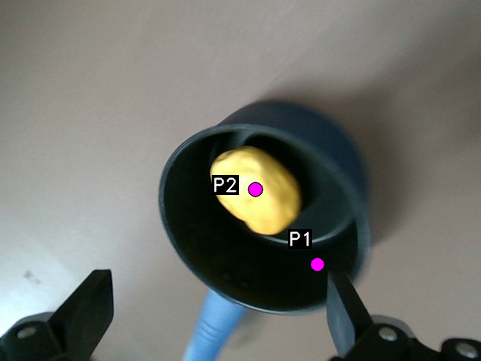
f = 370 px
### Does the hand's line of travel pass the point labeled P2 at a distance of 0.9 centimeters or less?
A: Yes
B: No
B

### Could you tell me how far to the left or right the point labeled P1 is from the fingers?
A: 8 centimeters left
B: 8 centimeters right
B

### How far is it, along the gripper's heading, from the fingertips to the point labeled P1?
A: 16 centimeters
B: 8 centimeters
A

